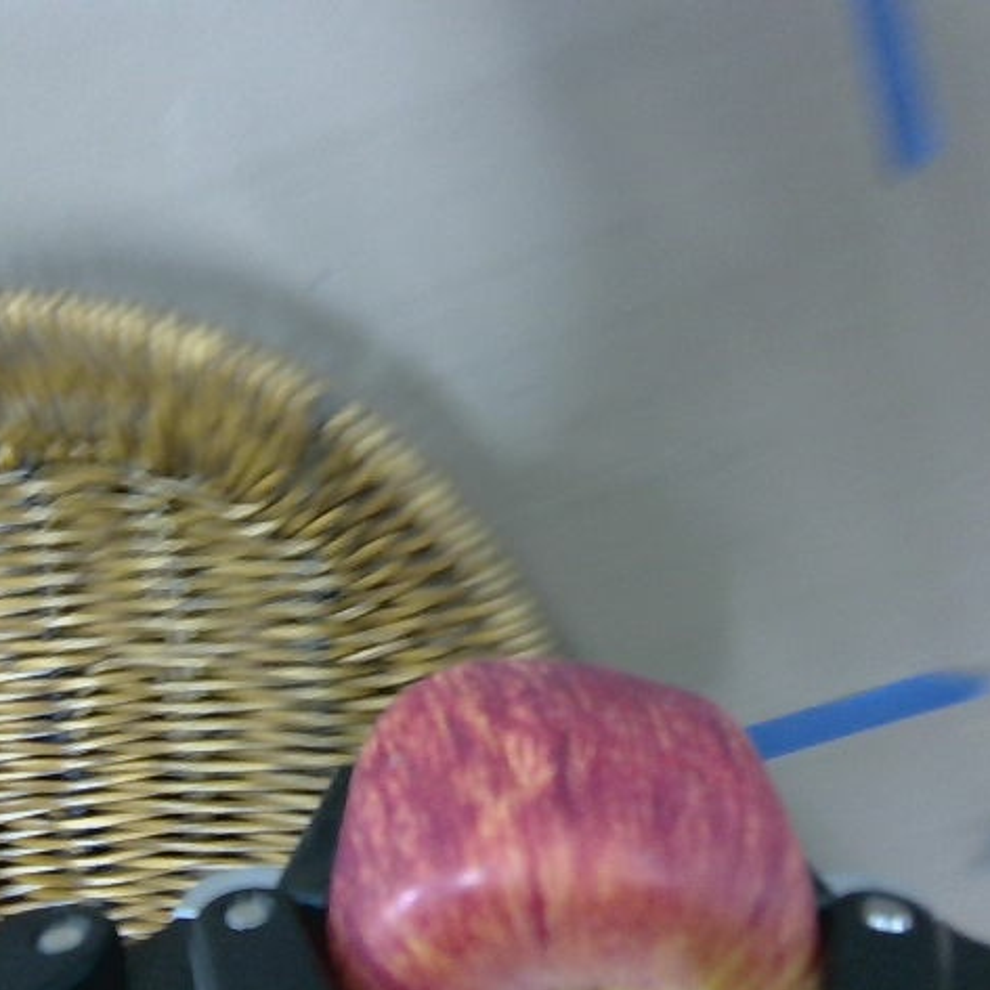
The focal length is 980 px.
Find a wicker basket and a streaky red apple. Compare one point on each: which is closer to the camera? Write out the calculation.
Wicker basket: pixel (101, 582), depth ~ 24.6 cm
Streaky red apple: pixel (567, 833), depth ~ 10.5 cm
Comparison: 10.5 < 24.6
Closer: streaky red apple
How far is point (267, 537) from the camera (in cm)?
24.3
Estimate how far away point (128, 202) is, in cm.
24.0
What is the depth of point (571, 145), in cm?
23.7
